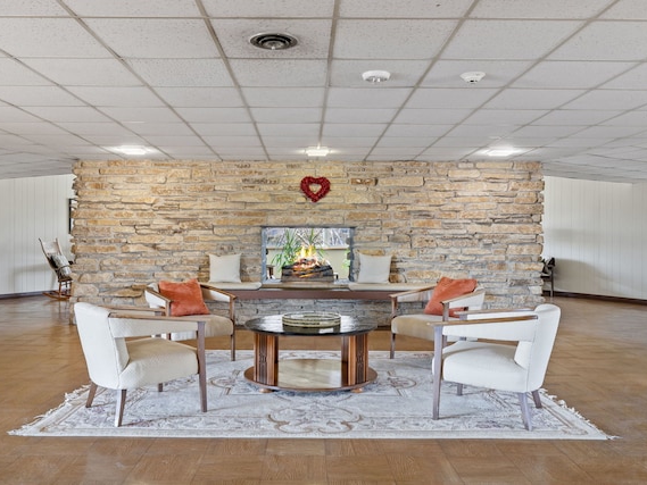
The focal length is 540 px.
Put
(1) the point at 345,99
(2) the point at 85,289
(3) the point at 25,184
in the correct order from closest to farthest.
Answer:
1. (1) the point at 345,99
2. (2) the point at 85,289
3. (3) the point at 25,184

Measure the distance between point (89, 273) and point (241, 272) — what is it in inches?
83.7

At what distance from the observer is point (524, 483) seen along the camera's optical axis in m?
2.61

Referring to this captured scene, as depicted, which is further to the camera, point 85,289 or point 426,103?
point 85,289

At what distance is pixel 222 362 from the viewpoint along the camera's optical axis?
5148 millimetres

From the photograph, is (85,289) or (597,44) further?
(85,289)

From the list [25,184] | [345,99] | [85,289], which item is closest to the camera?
[345,99]

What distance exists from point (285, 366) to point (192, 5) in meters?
2.99

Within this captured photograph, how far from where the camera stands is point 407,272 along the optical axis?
25.4 feet

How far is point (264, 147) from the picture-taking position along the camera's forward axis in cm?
659

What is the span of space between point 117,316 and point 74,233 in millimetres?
4772

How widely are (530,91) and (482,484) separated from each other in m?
2.90

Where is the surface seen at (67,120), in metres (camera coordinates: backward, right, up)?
(-5.13, -2.44, 1.16)

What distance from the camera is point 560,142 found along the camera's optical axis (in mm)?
6233

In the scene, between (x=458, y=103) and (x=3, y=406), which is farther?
(x=458, y=103)

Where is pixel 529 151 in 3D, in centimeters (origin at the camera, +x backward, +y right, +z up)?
(-684, 257, 114)

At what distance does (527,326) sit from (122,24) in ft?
9.65

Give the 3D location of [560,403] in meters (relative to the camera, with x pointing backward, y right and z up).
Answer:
(-3.90, 1.68, -1.15)

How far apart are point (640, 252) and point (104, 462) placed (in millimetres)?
10458

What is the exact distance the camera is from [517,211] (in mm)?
7746

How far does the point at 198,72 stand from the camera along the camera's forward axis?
3718 millimetres

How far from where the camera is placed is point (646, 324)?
7.84 m

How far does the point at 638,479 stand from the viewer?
266 centimetres
